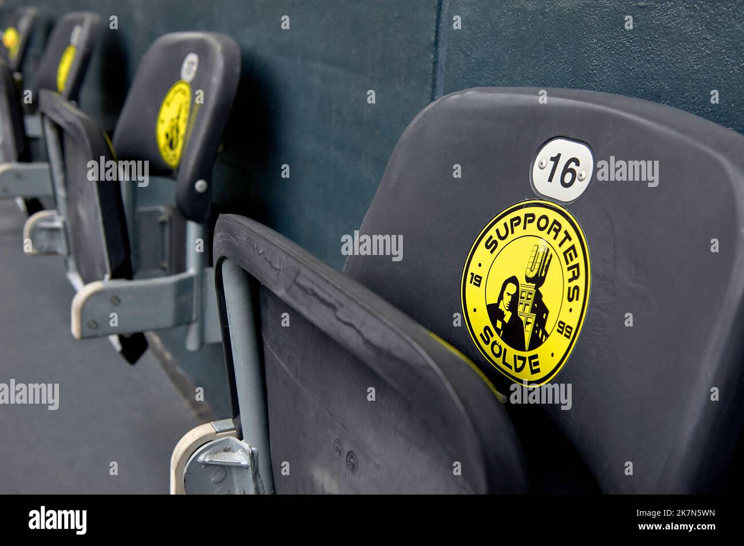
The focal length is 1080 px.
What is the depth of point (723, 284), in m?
0.635
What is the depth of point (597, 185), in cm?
72.0
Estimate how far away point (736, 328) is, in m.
0.630
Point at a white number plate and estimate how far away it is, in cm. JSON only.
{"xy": [562, 169], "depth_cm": 74.7}
